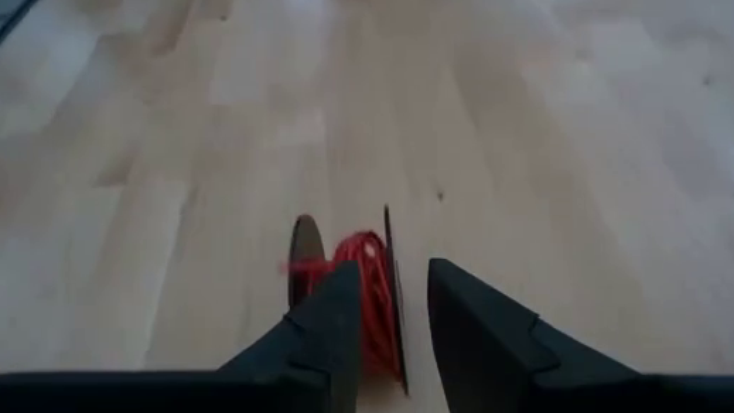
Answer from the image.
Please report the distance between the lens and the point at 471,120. The range from the camera to the point at 471,120 is 27.1 centimetres.
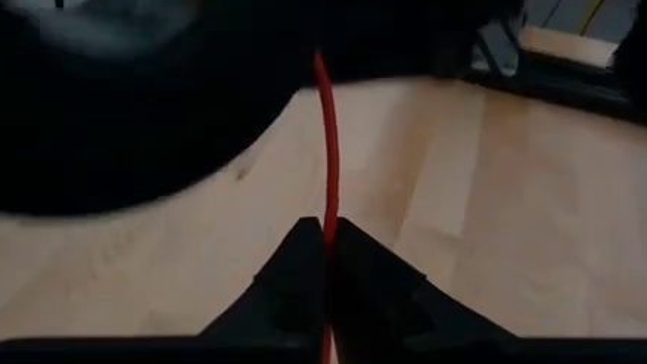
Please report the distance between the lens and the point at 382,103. The range from the camera to the point at 382,103 is 47.7 centimetres.
